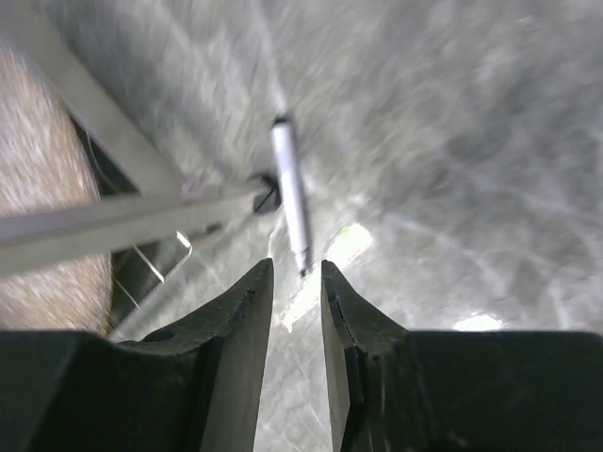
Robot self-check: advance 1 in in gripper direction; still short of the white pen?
yes
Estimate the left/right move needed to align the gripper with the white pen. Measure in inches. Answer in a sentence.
The lateral move that lines the hand up with the white pen is 0.4 in left.
